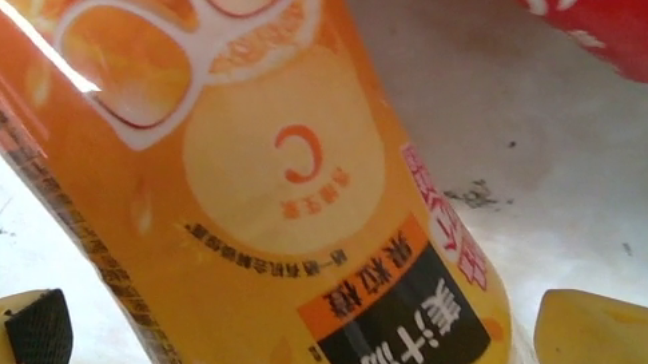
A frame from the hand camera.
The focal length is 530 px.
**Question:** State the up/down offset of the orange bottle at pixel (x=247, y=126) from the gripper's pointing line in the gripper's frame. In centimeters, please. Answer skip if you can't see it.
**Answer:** up: 4.6

